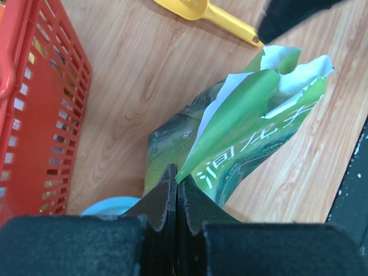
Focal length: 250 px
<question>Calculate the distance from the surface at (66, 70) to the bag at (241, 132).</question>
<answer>roughly 26.4cm</answer>
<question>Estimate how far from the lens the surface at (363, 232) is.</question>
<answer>roughly 40.4cm</answer>
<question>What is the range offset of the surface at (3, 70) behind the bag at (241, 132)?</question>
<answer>roughly 4.7cm</answer>
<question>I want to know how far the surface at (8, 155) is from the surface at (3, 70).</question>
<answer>roughly 8.1cm</answer>
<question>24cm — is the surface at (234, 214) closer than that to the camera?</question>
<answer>nope</answer>
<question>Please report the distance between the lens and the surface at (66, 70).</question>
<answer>roughly 30.8cm</answer>
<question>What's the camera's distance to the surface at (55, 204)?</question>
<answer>roughly 34.4cm</answer>
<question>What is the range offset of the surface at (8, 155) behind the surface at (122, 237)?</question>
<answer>roughly 18.8cm</answer>
